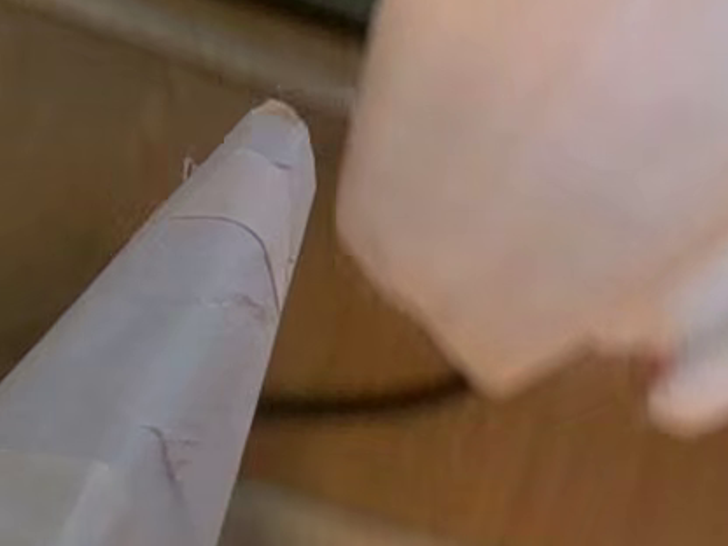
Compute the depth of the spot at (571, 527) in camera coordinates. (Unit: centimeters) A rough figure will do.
118 centimetres

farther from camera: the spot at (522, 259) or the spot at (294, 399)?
the spot at (294, 399)

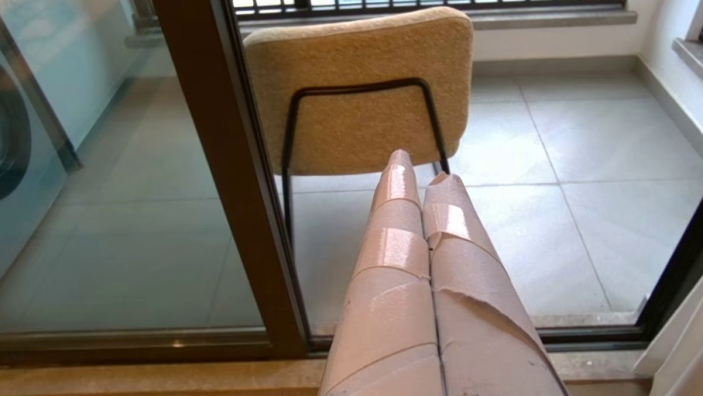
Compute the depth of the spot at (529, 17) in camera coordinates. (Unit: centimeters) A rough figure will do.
230 centimetres

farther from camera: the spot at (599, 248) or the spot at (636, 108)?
the spot at (636, 108)

